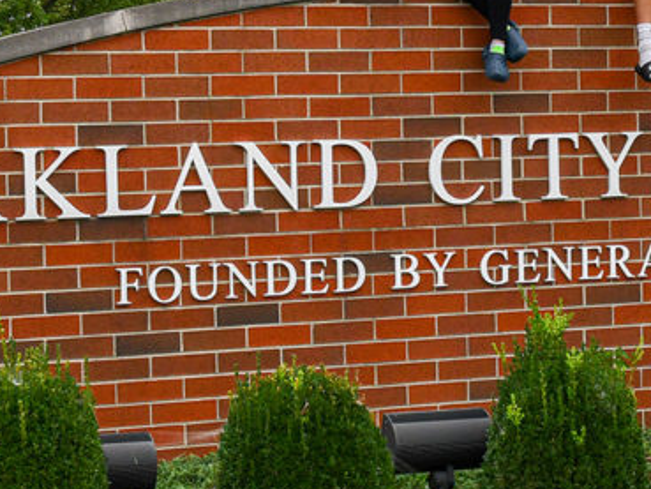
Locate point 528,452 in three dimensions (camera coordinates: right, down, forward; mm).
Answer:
(759, 773, 5487)

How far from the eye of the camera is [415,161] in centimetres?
801

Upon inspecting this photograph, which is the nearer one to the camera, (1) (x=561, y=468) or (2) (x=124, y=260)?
(1) (x=561, y=468)

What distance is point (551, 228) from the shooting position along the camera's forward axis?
8.23 meters

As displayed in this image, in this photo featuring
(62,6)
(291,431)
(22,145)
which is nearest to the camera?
(291,431)

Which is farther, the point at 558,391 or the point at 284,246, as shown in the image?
the point at 284,246

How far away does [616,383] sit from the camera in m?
5.55

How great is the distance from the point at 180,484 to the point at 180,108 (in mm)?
2048

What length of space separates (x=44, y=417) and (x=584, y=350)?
209 cm

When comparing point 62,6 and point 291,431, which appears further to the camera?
point 62,6

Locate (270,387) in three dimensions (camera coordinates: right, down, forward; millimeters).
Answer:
(-195, 507, 5266)

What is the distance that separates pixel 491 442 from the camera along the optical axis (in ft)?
18.7

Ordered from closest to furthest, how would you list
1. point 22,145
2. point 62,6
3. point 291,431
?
point 291,431, point 22,145, point 62,6

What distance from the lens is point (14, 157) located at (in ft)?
24.4

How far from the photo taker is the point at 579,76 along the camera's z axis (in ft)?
27.0

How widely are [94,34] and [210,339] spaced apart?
1.73 m

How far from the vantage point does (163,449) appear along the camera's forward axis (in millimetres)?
7774

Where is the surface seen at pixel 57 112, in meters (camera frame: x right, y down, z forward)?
(-1.39, -0.69, 7.49)

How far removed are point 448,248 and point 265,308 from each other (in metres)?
1.08

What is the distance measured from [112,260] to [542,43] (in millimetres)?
2694

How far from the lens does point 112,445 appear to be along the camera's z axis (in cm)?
582

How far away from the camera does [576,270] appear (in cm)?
828

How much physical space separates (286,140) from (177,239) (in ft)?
2.60
